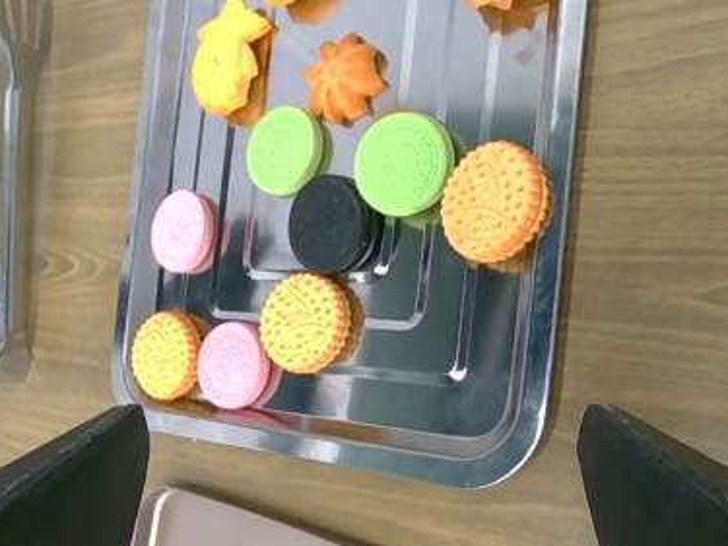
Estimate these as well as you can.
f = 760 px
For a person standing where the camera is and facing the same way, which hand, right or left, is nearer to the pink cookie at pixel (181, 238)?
Left.

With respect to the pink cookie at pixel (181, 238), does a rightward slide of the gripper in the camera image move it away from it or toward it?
Away from it.

